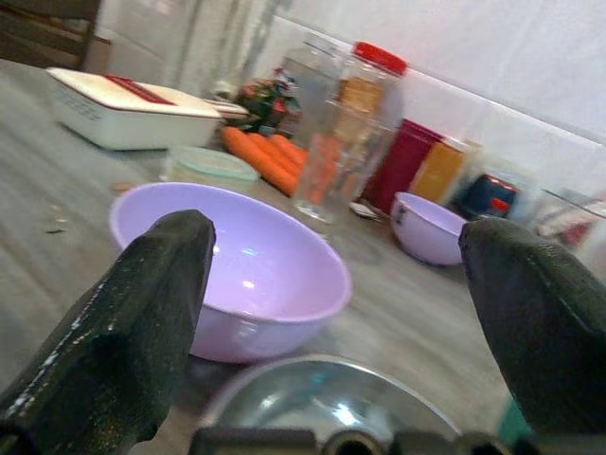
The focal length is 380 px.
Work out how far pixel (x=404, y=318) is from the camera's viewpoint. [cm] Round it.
35
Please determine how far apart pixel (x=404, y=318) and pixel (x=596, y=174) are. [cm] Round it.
44
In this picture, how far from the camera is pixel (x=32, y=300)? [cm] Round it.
20
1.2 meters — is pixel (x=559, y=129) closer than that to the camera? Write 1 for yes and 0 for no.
1
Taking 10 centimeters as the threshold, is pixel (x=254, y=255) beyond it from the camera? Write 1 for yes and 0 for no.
1
